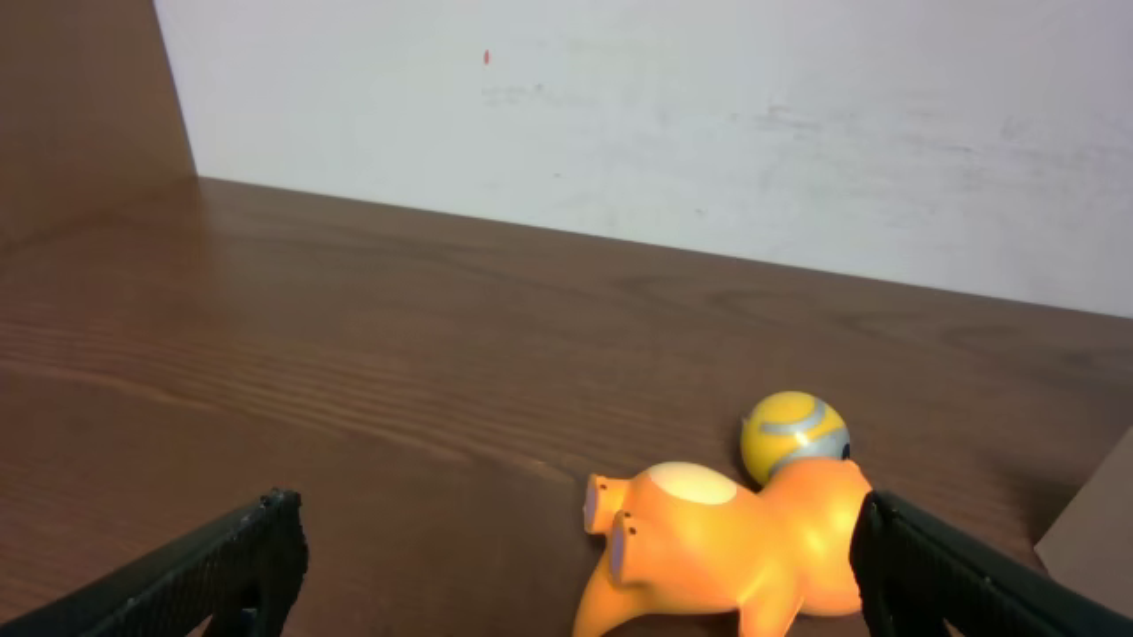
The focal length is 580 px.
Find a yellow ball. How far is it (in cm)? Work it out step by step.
Location: (797, 430)
Opposite edges: (743, 447), (839, 417)
Size in the image = √((839 - 743)² + (447 - 417)²) = 101 px
True size ≈ 5.3 cm
Depth = focal length · true size / size in the image = 580 · 5.3 / 101 = 30.4 cm
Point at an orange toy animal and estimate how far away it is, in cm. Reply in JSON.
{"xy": [717, 549], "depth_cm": 22.0}
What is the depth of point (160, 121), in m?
0.592
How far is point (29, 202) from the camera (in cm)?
49.1
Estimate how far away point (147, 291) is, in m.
0.451
